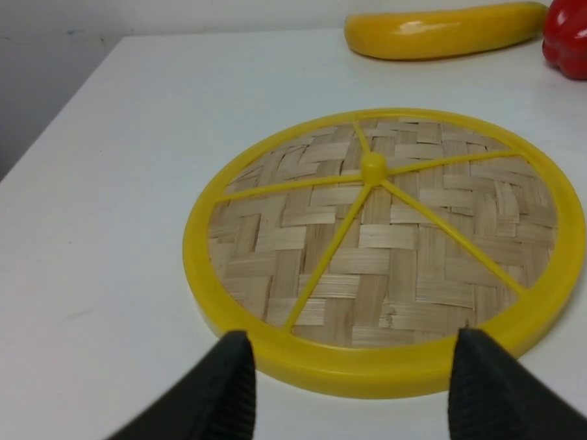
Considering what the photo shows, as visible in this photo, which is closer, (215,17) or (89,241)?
(89,241)

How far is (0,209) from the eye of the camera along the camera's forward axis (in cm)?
38.3

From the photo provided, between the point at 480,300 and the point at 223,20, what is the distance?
383 mm

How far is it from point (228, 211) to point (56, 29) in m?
0.34

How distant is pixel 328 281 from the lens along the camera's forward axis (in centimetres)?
28.0

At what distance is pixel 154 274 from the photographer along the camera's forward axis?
12.81 inches

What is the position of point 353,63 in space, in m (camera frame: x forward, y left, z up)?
(0.478, -0.049, 0.128)

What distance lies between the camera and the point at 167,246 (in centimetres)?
34.0

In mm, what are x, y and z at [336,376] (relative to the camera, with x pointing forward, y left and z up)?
(247, -18, -66)

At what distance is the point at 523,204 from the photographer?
0.998 ft

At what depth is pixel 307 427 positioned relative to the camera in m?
0.25

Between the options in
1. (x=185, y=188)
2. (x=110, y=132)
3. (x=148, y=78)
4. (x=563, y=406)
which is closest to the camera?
(x=563, y=406)

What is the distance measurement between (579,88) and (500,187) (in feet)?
0.53

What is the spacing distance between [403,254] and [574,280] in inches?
3.16

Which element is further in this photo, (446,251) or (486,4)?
(486,4)

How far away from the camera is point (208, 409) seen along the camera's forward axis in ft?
0.28

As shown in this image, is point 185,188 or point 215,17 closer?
point 185,188

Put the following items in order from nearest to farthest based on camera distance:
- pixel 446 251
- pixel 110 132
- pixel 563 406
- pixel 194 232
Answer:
pixel 563 406 < pixel 446 251 < pixel 194 232 < pixel 110 132

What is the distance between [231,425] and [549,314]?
0.20 meters

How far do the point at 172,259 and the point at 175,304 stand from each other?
32mm

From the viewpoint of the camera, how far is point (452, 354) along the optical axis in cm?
24.6

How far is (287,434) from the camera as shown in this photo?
246mm

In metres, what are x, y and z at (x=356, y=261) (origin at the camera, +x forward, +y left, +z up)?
(0.285, -0.031, -0.020)
